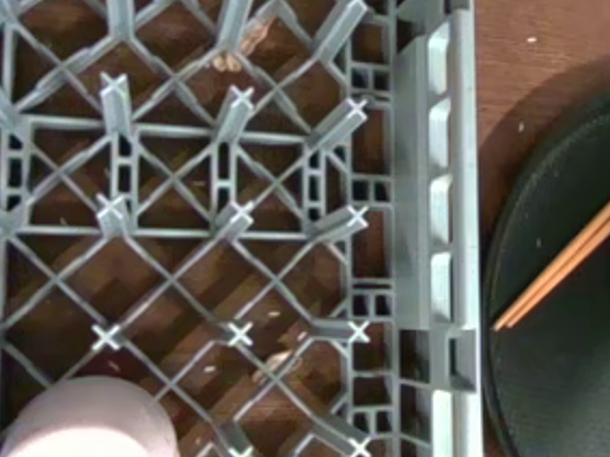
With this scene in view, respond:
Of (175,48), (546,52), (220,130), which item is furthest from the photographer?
(546,52)

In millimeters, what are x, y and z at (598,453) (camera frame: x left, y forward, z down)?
(-196, 440, 153)

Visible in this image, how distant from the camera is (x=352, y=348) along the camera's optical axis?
0.41 meters

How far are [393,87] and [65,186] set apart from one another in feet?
0.61

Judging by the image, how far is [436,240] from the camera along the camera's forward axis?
1.189ft

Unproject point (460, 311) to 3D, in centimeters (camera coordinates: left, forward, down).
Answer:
(-7.6, 33.5, 4.1)

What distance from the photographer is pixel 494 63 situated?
0.46 m

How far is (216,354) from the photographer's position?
1.304 ft

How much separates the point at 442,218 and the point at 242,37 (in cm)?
15.6

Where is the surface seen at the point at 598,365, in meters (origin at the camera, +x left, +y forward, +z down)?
(-0.199, 0.448, 0.094)

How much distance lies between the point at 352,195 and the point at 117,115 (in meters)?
0.14

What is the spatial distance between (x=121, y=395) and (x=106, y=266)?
0.08 metres

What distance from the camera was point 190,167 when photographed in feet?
1.30

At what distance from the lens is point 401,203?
407 millimetres

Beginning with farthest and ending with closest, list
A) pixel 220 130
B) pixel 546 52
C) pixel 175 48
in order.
1. pixel 546 52
2. pixel 175 48
3. pixel 220 130

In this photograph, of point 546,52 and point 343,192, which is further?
point 546,52

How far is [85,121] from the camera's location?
0.39 m

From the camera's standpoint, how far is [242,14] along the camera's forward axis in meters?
0.36

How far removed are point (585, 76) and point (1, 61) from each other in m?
0.36

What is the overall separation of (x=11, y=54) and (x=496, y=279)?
294mm

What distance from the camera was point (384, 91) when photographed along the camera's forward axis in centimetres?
42.6

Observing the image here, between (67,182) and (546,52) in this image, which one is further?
(546,52)
